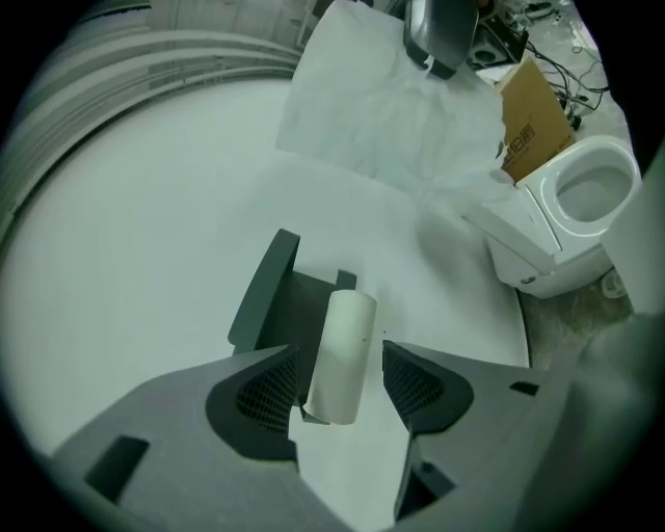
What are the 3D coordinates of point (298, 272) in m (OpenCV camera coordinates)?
(-0.053, 0.010, 0.222)

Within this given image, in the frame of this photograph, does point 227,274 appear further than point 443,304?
No

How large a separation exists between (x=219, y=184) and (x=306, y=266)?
0.804 feet

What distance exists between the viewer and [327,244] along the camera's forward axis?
0.265 m

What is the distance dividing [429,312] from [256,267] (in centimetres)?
31.8

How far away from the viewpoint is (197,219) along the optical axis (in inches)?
8.04

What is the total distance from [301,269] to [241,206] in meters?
0.160

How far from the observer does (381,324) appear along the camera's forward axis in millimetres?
232

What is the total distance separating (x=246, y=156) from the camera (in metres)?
0.306

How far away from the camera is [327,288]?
0.226 meters

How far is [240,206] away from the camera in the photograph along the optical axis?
24.1 centimetres

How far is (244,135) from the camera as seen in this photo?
1.149ft

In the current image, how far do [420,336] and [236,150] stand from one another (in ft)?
1.931

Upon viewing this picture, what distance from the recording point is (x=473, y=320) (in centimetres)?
31.3

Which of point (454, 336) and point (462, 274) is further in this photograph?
point (462, 274)

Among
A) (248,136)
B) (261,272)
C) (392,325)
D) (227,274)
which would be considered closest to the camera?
(261,272)

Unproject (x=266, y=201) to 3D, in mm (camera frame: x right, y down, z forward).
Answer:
(-128, -121, 264)

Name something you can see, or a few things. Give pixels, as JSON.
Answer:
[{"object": "old roll", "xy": [342, 351]}, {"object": "holder", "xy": [273, 307]}]
